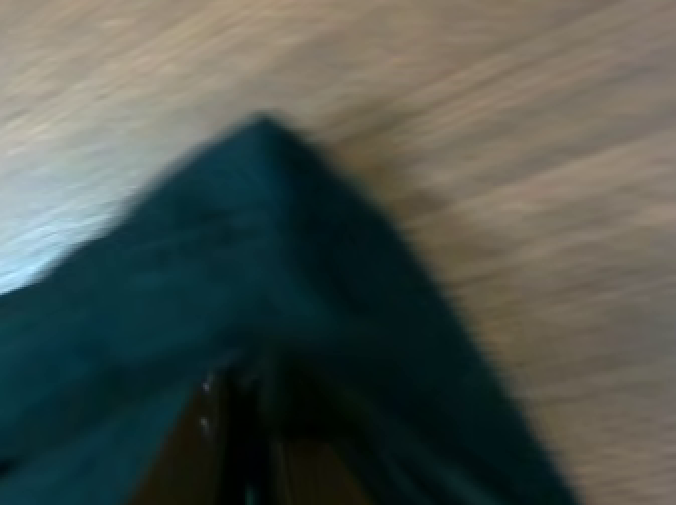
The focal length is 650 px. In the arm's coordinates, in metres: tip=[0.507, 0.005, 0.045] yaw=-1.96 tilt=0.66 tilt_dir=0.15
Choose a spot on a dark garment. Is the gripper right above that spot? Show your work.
Dark garment: pixel (253, 279)
Where the gripper would land: (349, 345)
Error right in the image ~ -0.022 m
Error up in the image ~ 0.015 m
Image right, in the arm's axes = (cos(yaw), sin(yaw)) = (cos(-1.96), sin(-1.96)) = (-0.379, -0.925)
Image up, in the arm's axes = (-sin(yaw), cos(yaw)) = (0.925, -0.379)
Move = error right * image right + error up * image up = -0.022 * (-0.379, -0.925) + 0.015 * (0.925, -0.379) = (0.022, 0.015) m
Target = tip + move = (0.507, 0.005) + (0.022, 0.015) = (0.529, 0.020) m
Length of the move = sqrt(0.022**2 + 0.015**2) = 0.027 m
Lined up (within 0.02 m)? 0.027 >= 0.02, so no
